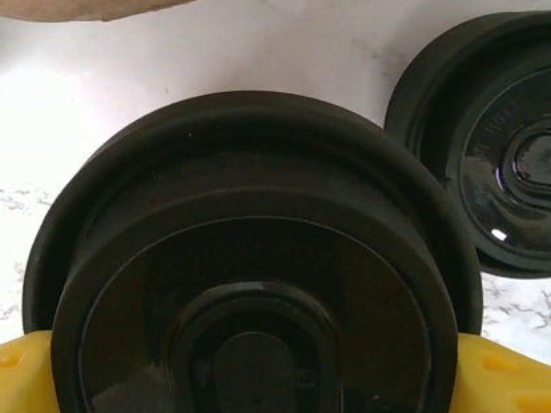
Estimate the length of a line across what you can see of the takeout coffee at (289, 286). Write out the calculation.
Actual span ≈ 7.3 cm
Edge pixels: (24, 286), (446, 286)
Span in pixels = 446 − 24 = 422 px
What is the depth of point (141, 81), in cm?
19.6
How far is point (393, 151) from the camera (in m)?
0.090
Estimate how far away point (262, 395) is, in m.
0.083
